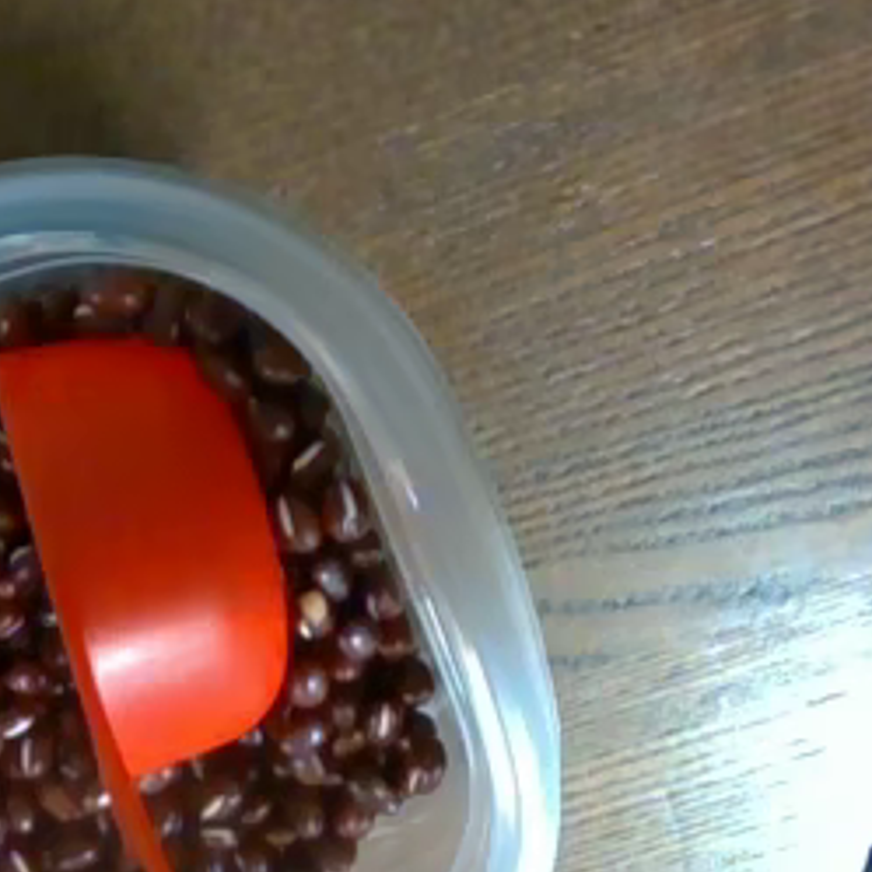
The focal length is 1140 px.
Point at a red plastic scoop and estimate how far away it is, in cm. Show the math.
Pixel: (138, 485)
Edges: (92, 736), (278, 684)
Size in the image = sqrt((278 - 92)^2 + (736 - 684)^2) = 193 px
Real size: about 2.5 cm
Depth = focal length * real size / size in the image = 1140 * 2.5 / 193 = 14.8 cm
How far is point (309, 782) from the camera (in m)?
0.16
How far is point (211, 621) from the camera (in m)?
0.14
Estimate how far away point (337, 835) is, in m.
0.16
